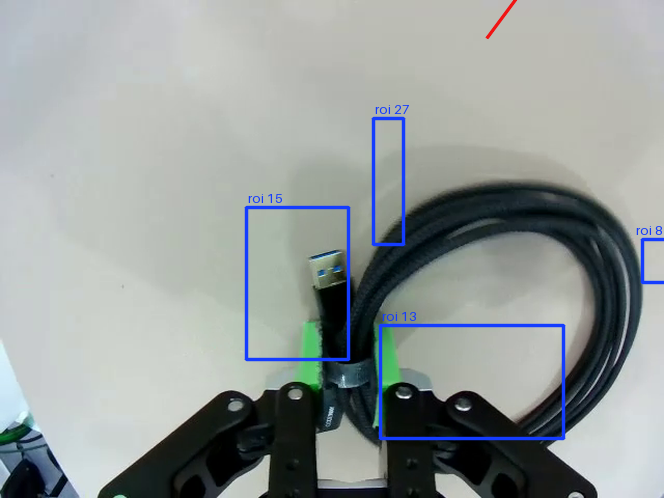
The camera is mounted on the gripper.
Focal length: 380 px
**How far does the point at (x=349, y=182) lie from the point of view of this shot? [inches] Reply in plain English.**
Somewhere near 5.3 in.

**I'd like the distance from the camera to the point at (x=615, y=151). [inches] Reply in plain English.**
It's about 4.8 in away.

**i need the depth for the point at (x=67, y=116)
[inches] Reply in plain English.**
Somewhere near 5.0 in.

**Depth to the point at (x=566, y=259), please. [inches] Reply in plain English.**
Estimated at 5.5 in.

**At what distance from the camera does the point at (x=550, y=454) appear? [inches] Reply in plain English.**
I'd estimate 2.9 in.

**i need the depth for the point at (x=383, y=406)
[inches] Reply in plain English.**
The point at (x=383, y=406) sits about 4.0 in away.

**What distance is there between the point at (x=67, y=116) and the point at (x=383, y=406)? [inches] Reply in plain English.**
About 6.7 in.

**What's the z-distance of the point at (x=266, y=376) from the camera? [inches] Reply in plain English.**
About 6.5 in from the camera.

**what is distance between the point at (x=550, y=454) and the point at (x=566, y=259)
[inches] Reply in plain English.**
3.7 in or so.

